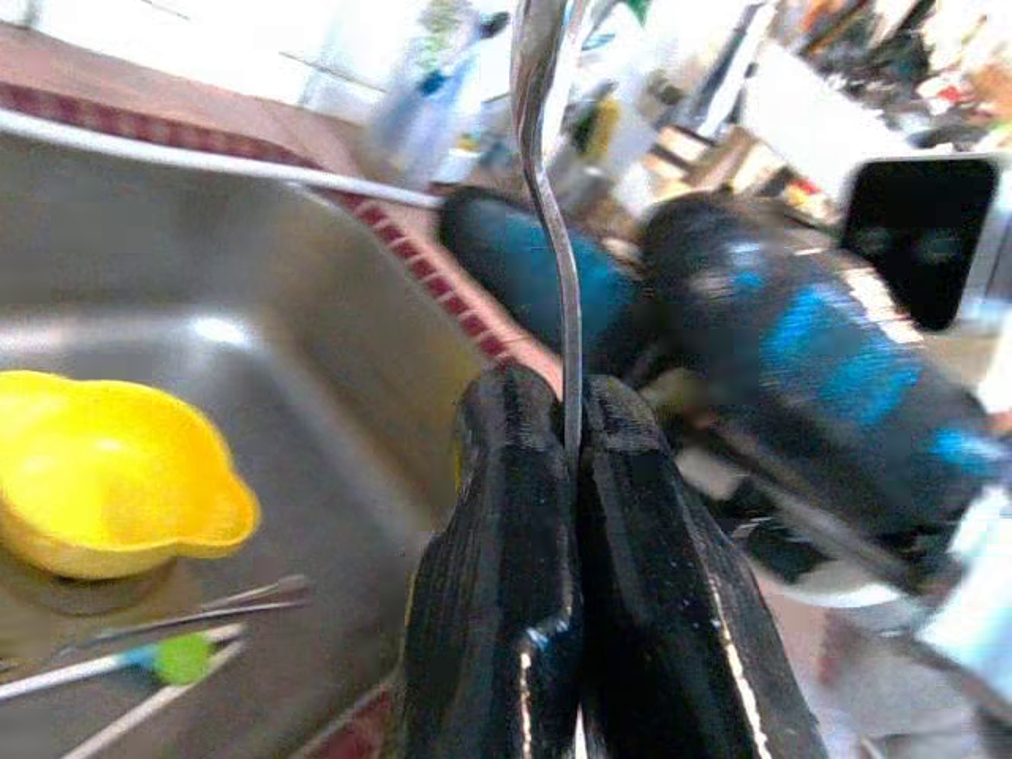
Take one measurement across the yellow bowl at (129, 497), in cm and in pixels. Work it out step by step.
Real size ~ 10.6 cm
Opposite edges: (129, 383), (129, 574)
Size in pixels = 574 - 383 = 191 px
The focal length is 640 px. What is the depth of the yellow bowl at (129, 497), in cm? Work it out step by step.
Distance from the camera = focal length * real size / size in pixels = 640 * 10.6 / 191 = 35.5 cm
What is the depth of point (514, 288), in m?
0.147
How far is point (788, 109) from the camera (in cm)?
76.8
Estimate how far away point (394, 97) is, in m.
0.487
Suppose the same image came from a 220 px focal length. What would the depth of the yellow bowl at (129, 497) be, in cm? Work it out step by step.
Distance from the camera = focal length * real size / size in pixels = 220 * 10.6 / 191 = 12.2 cm
